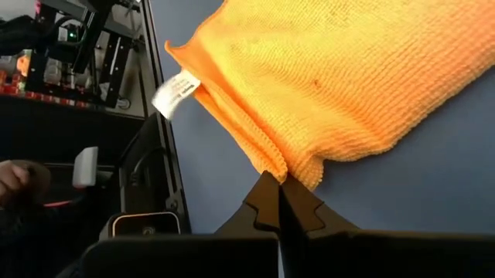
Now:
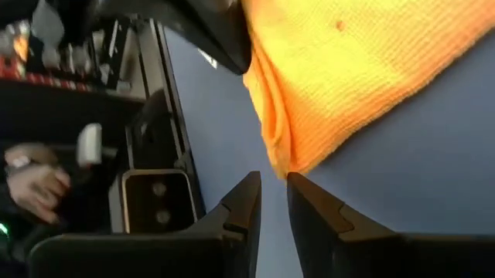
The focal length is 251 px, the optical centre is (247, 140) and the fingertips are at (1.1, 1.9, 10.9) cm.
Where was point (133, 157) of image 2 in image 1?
[125, 201]
